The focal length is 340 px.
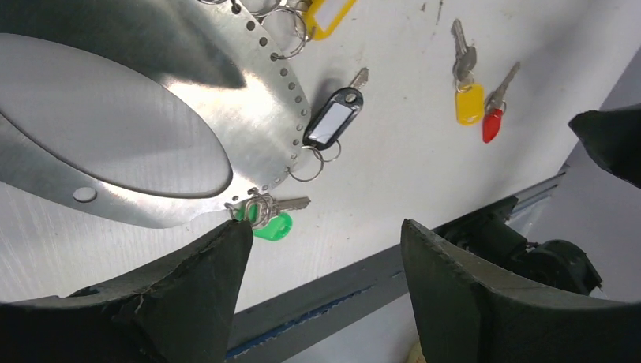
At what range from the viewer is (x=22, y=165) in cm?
12.5

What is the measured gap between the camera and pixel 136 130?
14.1 centimetres

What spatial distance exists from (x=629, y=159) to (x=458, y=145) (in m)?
0.14

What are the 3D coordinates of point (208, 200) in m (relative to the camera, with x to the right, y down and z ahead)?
(-0.059, 0.010, 0.182)

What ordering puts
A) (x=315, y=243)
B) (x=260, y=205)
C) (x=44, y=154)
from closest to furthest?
(x=44, y=154), (x=260, y=205), (x=315, y=243)

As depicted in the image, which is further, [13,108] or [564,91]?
[564,91]

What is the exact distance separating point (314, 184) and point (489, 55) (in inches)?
6.60

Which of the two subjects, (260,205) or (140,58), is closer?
(140,58)

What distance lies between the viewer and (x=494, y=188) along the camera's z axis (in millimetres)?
428

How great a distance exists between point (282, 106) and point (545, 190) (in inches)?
23.57

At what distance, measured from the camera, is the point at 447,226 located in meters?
0.41

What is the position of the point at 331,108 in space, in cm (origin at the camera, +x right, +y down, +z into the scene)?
(0.6, -4.0, 18.8)

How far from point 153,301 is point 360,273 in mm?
287

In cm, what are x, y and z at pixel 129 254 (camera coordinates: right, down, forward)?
(-9.6, 3.7, 17.3)

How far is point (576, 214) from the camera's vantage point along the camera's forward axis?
66.5 centimetres

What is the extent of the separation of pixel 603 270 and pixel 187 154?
79.9 centimetres

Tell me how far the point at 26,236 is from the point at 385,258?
0.955ft

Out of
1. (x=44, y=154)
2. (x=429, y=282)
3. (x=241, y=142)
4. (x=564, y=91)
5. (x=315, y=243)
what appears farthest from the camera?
(x=564, y=91)

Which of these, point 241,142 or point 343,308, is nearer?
point 241,142

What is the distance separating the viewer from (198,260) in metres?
0.10

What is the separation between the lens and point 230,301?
0.12 metres

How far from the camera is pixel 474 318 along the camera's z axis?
0.07m

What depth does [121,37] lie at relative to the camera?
0.396ft
